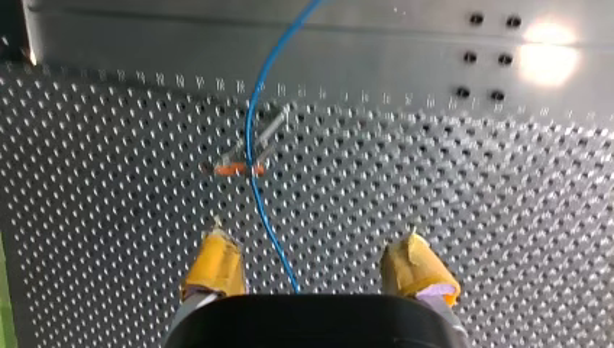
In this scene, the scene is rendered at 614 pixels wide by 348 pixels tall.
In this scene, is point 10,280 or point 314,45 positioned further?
point 10,280

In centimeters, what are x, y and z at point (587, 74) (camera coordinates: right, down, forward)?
(24.0, -9.6, 37.7)

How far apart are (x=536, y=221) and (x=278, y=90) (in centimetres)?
28.3

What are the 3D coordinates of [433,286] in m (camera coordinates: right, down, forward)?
(0.031, 0.025, 0.110)

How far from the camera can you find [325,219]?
45.9 centimetres

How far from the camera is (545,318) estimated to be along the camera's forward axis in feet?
1.535

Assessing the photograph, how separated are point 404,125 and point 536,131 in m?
0.118

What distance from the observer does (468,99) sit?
397 mm

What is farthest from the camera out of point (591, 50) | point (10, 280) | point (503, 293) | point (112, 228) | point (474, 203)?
point (10, 280)

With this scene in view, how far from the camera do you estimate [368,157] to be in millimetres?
430

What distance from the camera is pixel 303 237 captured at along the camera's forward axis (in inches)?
18.56

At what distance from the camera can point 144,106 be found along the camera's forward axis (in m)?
0.442

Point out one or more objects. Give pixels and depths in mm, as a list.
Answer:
- perforated table [448, 167]: 422 mm

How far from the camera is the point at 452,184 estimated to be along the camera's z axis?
0.428 m

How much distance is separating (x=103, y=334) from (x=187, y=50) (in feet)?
1.230

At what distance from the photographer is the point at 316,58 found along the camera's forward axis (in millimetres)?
401

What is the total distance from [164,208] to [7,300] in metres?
0.268
